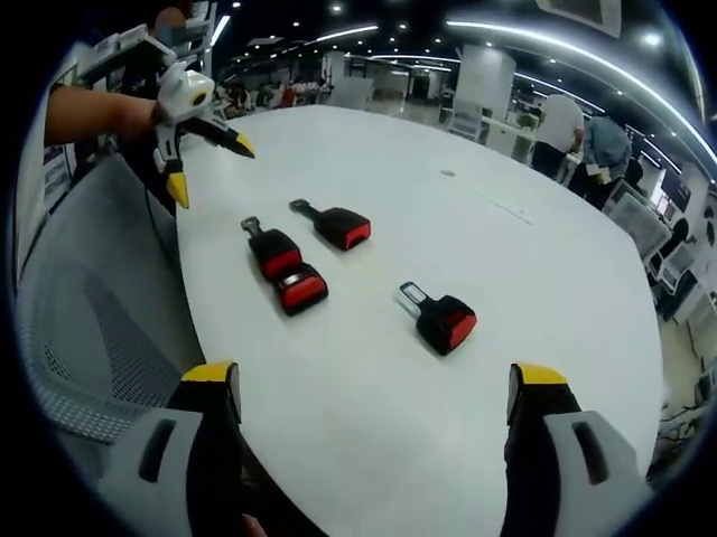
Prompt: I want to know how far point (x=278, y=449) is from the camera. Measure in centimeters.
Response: 13.7

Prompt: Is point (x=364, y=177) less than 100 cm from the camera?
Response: Yes

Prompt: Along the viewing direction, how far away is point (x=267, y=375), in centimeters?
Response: 18.6

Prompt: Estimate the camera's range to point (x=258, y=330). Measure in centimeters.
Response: 21.9

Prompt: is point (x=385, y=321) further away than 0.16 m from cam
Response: Yes

